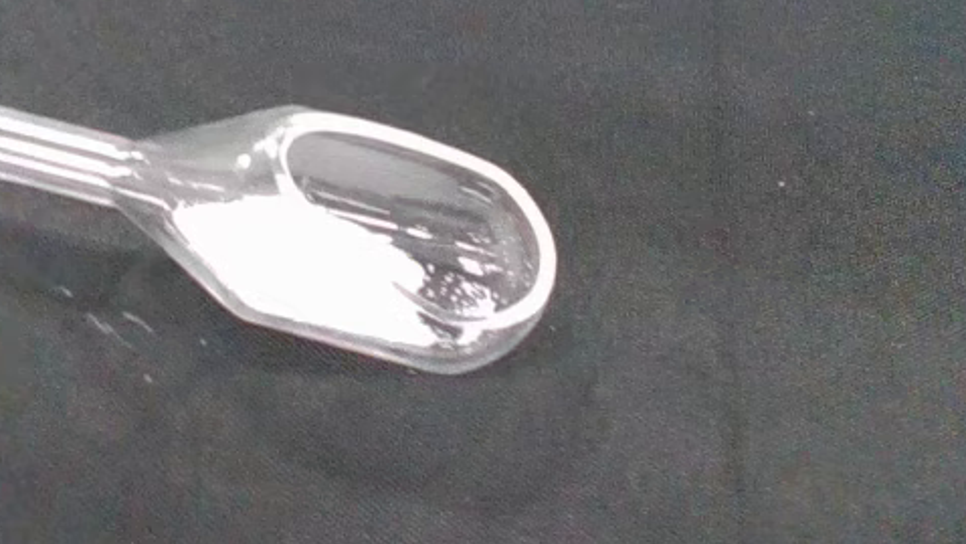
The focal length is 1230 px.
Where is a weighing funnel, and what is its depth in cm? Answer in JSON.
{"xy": [340, 253], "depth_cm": 19.4}
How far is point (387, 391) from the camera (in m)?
0.197
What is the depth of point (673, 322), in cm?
20.9
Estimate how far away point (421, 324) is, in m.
0.195
